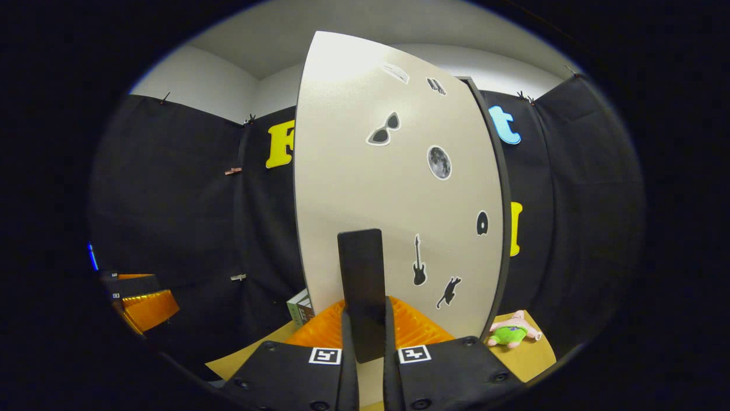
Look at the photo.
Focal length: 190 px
(1) From where this photo was taken, how far away is pixel (347, 134) in cm? Reply in plain English.
Solution: In camera coordinates, pixel (347, 134) has a depth of 14.9 centimeters.
(2) Estimate the distance between the camera and pixel (235, 285). Report lengths in cm. Reply in plain English.
Solution: Pixel (235, 285) appears at a camera distance of 54.4 centimeters.
(3) Pick the nearer of pixel (355, 148) and pixel (284, 253). Reply in plain English.
Solution: In this photo, of pixel (355, 148) and pixel (284, 253), the one closer to the camera is pixel (355, 148).
